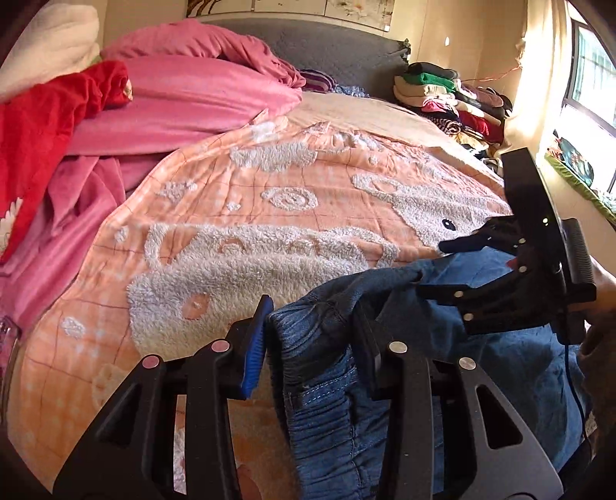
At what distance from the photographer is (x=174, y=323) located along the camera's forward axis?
6.32 inches

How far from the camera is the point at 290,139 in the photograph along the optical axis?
0.456 m

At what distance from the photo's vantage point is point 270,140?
0.459 metres

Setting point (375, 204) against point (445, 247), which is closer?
point (445, 247)

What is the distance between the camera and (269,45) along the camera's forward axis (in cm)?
131.8

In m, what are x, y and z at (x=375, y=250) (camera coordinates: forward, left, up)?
(0.235, -0.070, -0.005)

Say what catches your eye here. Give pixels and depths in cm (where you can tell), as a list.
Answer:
- sunlit window (593,85)
- peach blanket (270,215): 27.6 cm
- red blanket (42,127)
- grey headboard (327,50): 137.6 cm

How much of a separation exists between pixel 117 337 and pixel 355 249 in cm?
23.5

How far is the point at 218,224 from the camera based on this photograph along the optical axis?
0.247 m

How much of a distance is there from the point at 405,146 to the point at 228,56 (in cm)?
55.1

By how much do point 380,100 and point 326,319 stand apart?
1.777 metres

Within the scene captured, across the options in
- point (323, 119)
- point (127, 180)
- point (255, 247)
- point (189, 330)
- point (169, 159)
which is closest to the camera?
point (189, 330)

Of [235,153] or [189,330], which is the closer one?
[189,330]

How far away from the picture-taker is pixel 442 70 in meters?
1.210

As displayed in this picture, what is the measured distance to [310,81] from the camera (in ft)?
4.328

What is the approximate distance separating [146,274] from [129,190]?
0.196m

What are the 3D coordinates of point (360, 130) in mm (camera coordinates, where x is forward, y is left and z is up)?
(611, -151, 329)

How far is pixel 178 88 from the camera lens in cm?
30.8
